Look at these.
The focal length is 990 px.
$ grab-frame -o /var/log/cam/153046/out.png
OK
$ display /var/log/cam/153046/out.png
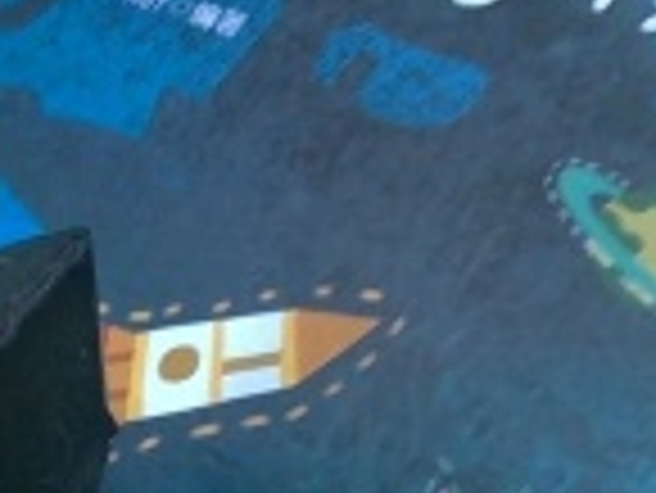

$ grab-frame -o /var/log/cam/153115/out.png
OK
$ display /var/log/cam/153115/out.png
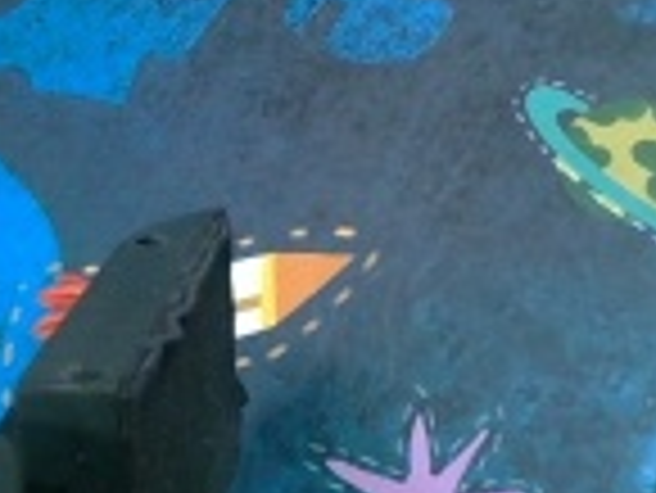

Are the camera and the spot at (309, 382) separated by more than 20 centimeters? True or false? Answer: false
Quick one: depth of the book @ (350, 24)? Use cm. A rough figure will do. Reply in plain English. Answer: The camera is separated from the book @ (350, 24) by 12 centimeters.
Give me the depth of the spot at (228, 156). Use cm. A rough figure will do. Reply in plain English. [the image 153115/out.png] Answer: The estimated depth of the spot at (228, 156) from the camera is 12 centimeters.
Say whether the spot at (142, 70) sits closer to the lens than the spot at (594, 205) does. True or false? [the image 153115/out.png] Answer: false
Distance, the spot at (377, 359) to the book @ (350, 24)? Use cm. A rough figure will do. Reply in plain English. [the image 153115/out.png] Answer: Measured in 3D, the distance from the spot at (377, 359) to the book @ (350, 24) is 5 centimeters.
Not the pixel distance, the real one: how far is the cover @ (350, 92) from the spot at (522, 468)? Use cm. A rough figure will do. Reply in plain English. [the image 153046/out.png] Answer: The vector from the cover @ (350, 92) to the spot at (522, 468) has a length of 6 centimeters.
